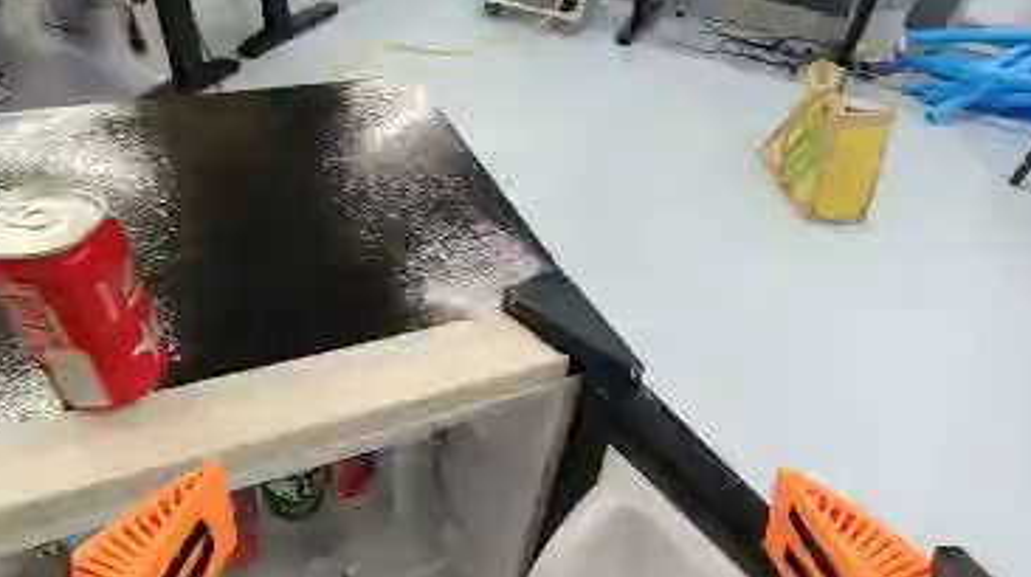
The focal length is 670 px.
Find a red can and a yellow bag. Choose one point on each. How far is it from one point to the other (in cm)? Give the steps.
Red can: pixel (52, 251), depth ≈ 27.8 cm
Yellow bag: pixel (826, 153), depth ≈ 198.0 cm
Difference across the image ≈ 126.4 cm
Depth difference = 198.0 - 27.8 = 170.2 cm
Straight-line distance = √(difference across the image² + depth difference²) = √(126.4² + 170.2²) = 212.0 cm
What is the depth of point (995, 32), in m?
2.749
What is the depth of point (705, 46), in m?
3.022
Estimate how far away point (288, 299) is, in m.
0.426
